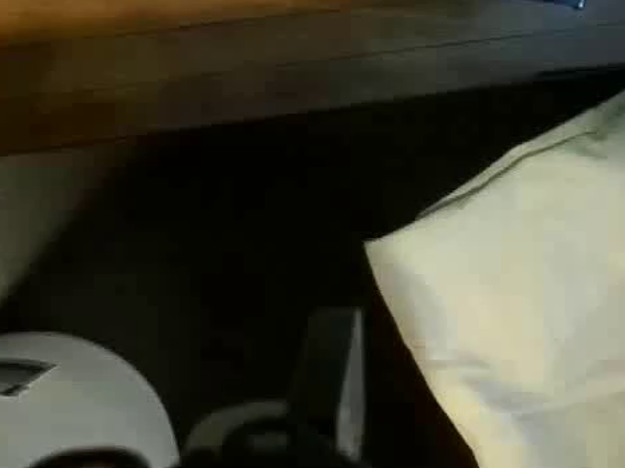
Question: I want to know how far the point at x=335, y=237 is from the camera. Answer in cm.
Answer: 60.4 centimeters.

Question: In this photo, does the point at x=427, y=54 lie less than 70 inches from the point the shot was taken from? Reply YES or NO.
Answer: YES.

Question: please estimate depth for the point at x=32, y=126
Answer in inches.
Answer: 51.0 inches.

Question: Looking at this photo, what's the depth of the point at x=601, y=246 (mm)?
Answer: 620 millimeters.

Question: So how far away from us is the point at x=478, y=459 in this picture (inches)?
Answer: 25.0 inches.

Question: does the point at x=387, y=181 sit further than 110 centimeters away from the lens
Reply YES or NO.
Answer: NO.

